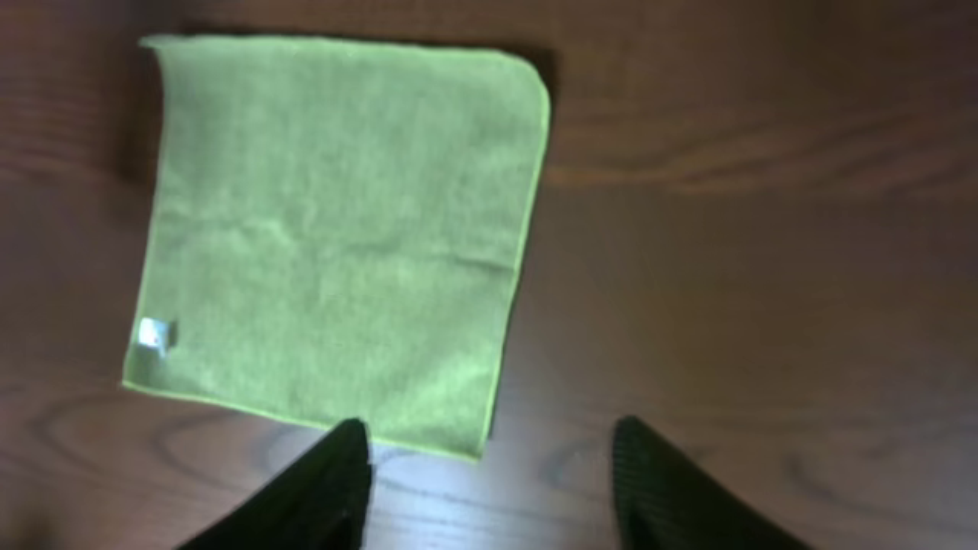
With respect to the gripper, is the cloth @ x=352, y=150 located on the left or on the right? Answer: left
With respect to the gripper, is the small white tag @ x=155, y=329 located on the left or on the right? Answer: left
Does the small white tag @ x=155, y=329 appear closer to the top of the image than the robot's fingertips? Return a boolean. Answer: true
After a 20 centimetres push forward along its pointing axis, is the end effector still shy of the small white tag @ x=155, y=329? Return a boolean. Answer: true
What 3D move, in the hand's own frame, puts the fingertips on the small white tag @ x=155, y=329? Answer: left: 27.6 centimetres, then down: 14.2 centimetres, then forward: 27.9 centimetres
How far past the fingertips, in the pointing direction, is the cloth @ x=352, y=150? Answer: ~30.8 centimetres
